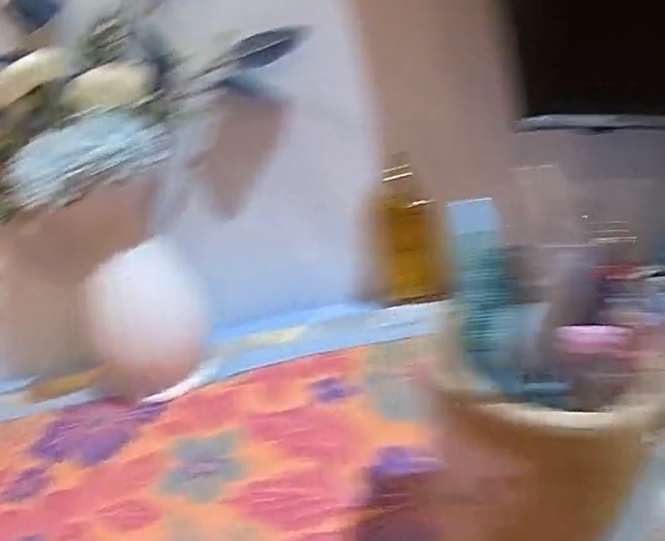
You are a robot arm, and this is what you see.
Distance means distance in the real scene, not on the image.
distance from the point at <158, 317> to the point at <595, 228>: 41 centimetres
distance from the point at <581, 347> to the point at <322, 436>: 21 centimetres
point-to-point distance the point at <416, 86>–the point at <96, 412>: 37 centimetres
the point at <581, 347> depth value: 19 centimetres
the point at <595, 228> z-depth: 54 centimetres
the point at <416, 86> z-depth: 49 centimetres
